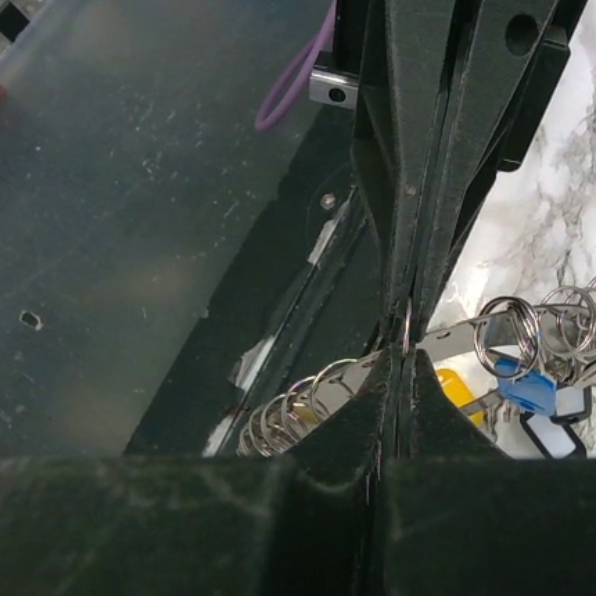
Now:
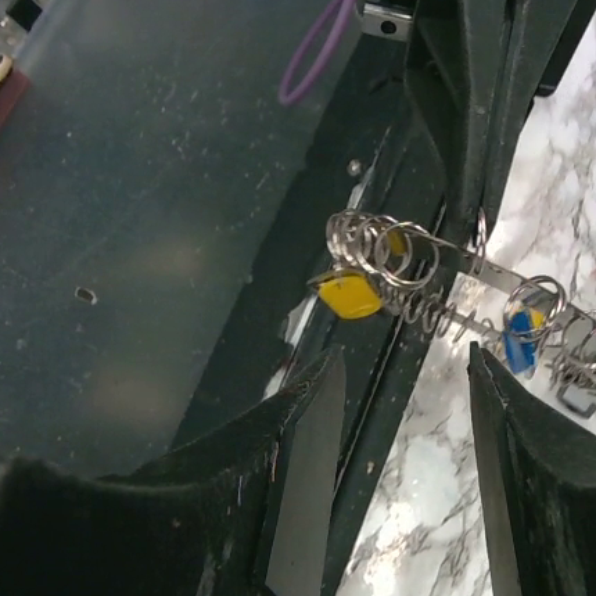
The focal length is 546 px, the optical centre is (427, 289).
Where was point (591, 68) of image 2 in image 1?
[586, 112]
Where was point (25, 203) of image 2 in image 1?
out of view
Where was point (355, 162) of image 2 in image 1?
[329, 196]
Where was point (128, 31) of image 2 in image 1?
[112, 47]
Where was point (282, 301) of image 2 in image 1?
[237, 340]
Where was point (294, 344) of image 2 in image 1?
[246, 389]
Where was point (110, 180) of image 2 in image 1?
[73, 199]
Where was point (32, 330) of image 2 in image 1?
out of view
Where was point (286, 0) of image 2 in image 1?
[276, 25]
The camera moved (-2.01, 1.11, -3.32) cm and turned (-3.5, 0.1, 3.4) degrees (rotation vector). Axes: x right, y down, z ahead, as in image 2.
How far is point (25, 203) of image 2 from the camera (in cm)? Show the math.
In image 1: out of view, so can't triangulate
Estimated depth ≈ 49.0 cm
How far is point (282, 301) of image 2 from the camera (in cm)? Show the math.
In image 1: (237, 340)
Lens distortion: small
Without the rotation = (237, 340) rotated by (3.5, -0.1, -3.4) degrees = (239, 318)
Parallax in x = 239 - 282 = -43 px
Pixels from centre = 239 - 427 = -188 px
Depth = (focal length * move right - pixels from centre * move ahead) / parallax = (546 * (-2.01) - (-188) * (-3.32)) / (-43) = (-1097.46 - 624.16) / (-43) = -1721.62 / (-43) = 40.0 cm
